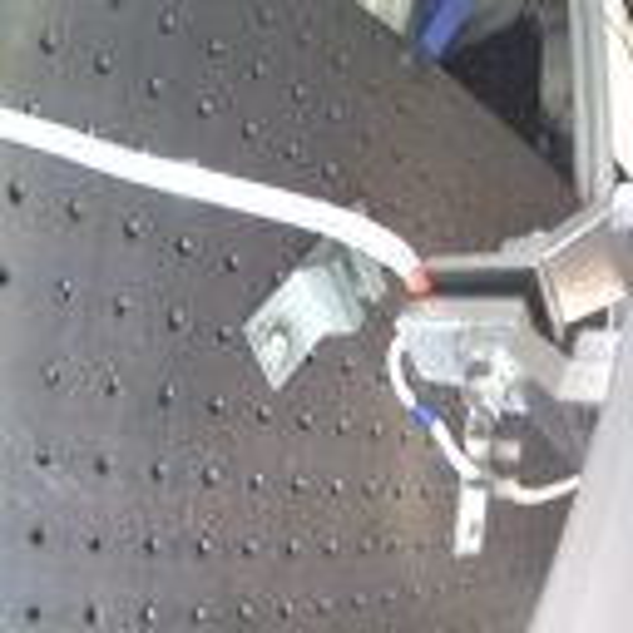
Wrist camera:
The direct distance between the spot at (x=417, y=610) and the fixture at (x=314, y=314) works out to 16.7 cm.
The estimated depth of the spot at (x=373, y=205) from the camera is 29.5 cm.
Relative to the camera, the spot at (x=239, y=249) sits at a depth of 24.2 cm.
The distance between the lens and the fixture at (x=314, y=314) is 26.2 cm.
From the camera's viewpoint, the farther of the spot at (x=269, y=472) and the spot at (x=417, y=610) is the spot at (x=417, y=610).
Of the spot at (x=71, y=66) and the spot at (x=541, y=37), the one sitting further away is the spot at (x=541, y=37).
